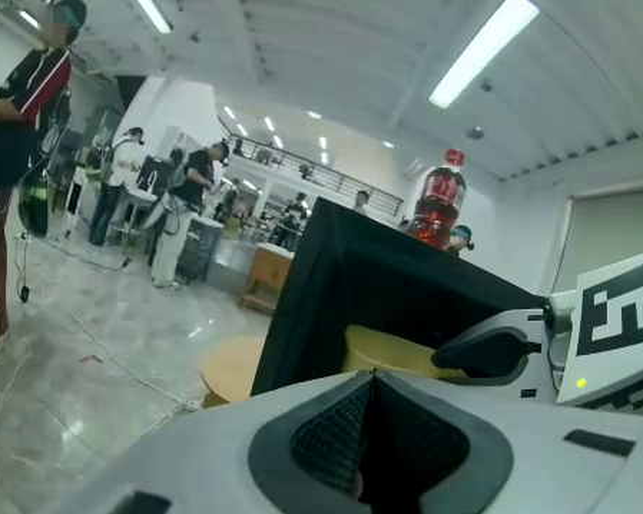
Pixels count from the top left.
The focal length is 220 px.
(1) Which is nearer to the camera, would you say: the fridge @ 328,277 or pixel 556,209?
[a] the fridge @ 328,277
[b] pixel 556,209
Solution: a
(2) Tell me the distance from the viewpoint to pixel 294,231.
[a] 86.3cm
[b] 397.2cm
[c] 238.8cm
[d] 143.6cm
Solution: b
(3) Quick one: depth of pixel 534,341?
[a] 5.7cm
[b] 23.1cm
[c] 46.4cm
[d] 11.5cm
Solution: d
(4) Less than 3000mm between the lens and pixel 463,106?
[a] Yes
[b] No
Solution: a
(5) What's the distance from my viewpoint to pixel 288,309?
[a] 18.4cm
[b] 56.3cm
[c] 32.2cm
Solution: a
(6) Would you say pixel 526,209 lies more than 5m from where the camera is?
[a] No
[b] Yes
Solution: a
